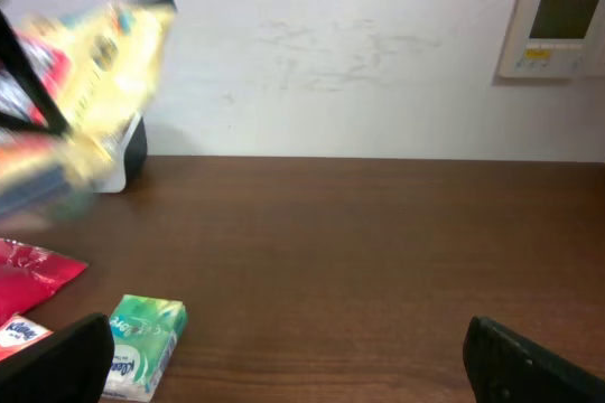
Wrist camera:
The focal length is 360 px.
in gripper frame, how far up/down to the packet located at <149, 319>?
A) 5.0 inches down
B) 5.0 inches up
A
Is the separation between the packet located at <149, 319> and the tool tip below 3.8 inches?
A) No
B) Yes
A
